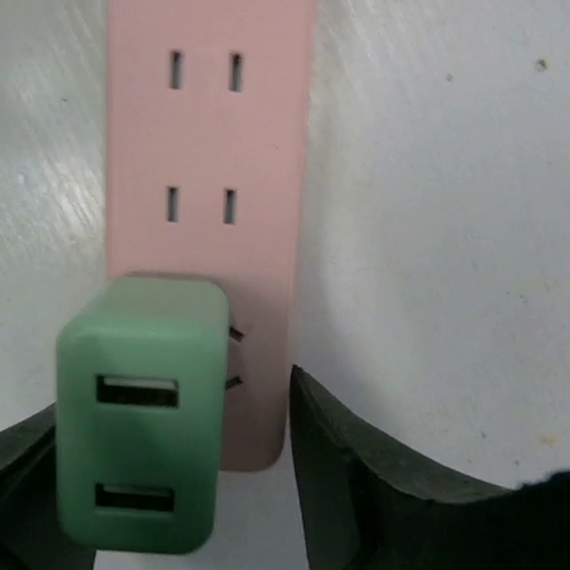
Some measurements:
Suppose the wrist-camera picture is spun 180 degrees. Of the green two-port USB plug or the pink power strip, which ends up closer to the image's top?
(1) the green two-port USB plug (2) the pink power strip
(1)
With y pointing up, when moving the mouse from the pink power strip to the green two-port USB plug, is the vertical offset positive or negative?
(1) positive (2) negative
(2)
